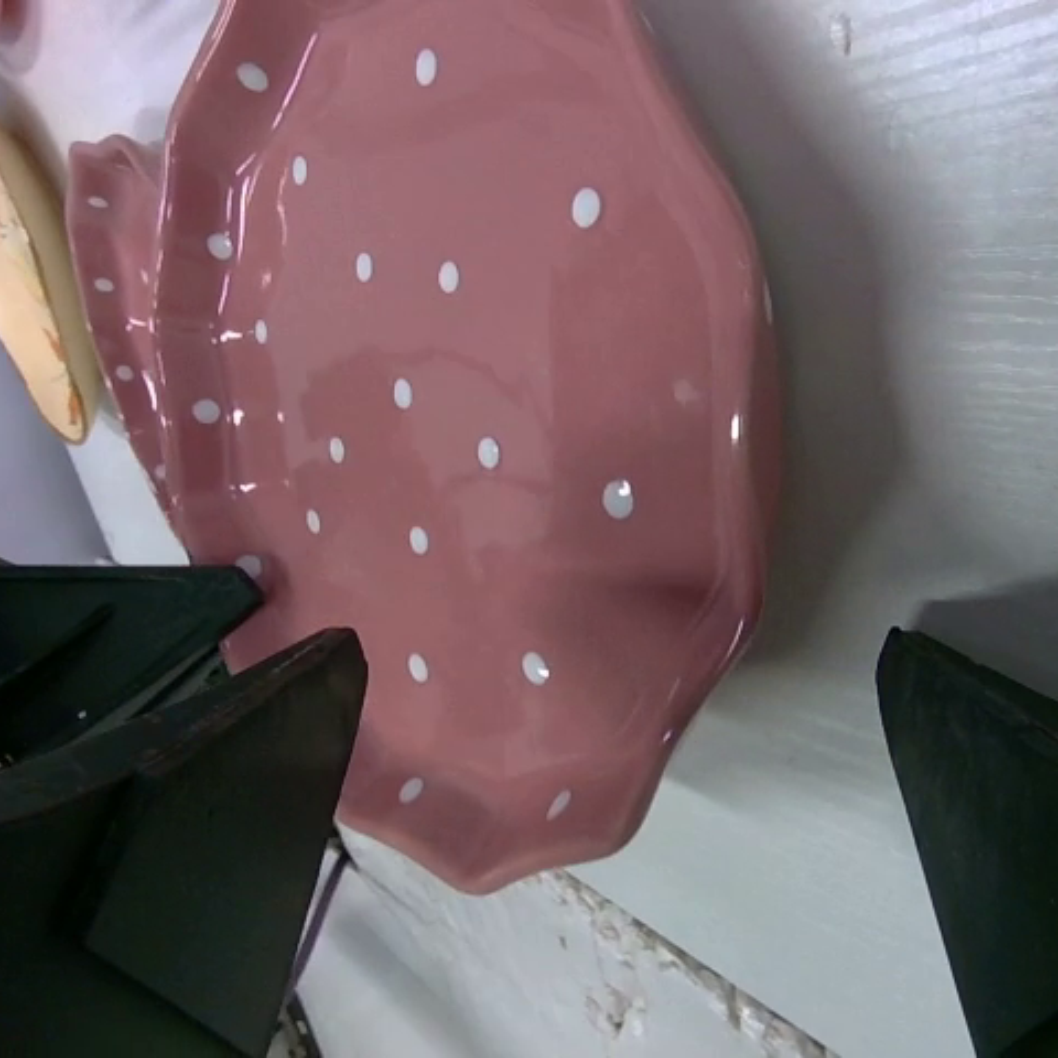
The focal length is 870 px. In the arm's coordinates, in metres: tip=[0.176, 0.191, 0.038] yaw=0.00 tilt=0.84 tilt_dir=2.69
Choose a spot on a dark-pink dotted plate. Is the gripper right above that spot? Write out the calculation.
Dark-pink dotted plate: at (430, 307)
Where the gripper would land: (697, 597)
Offset right in the image ≈ -0.088 m
Offset up in the image ≈ 0.037 m
Image right, in the arm's axes = (cos(yaw), sin(yaw)) = (cos(0.00), sin(0.00)) = (1.000, 0.000)
Image up, in the arm's axes = (-sin(yaw), cos(yaw)) = (0.000, 1.000)
Move = offset right × image right + offset up × image up = -0.088 × (1.000, 0.000) + 0.037 × (0.000, 1.000) = (-0.088, 0.037) m
Target = tip + move = (0.176, 0.191) + (-0.088, 0.037) = (0.088, 0.228) m
Length of the move = √((-0.088)² + 0.037²) = 0.095 m
Lined up (within 0.02 m)? 0.095 ≥ 0.02, so no
